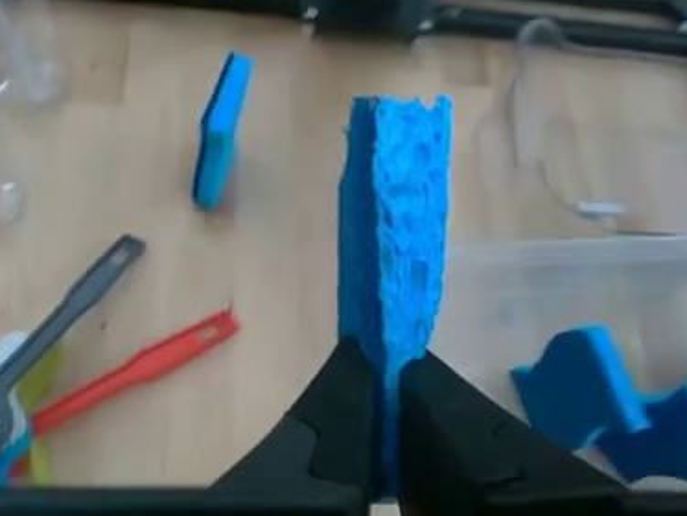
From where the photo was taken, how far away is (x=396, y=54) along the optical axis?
0.557 metres

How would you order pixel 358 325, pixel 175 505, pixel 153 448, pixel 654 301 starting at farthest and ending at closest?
pixel 654 301 > pixel 153 448 > pixel 358 325 > pixel 175 505

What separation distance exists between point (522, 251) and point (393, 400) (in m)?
0.434

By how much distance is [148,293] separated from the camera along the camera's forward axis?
1.393 ft

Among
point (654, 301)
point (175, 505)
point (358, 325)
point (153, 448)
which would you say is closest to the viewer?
point (175, 505)

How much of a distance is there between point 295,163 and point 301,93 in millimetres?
70

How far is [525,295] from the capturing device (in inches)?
19.14

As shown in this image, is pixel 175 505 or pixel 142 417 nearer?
pixel 175 505

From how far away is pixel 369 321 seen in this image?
9.8 cm

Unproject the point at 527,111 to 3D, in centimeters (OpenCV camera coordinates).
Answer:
(16.9, -13.5, 56.1)

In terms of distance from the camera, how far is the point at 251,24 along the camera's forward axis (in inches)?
21.16

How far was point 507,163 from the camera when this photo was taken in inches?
21.02

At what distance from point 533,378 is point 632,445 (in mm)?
79

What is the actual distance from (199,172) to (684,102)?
1.596ft

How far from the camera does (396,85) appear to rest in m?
0.543

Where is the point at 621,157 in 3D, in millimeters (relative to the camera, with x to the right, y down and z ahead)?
(256, -92, 563)

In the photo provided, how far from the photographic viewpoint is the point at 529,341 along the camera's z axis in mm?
470

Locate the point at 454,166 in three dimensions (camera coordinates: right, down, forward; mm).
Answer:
(94, -78, 521)

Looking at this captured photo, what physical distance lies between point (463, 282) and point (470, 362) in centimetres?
6.5

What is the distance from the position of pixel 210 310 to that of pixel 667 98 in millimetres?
492

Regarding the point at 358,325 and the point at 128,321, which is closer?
the point at 358,325

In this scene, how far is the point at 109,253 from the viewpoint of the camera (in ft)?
1.358

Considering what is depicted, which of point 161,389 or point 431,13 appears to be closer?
point 161,389
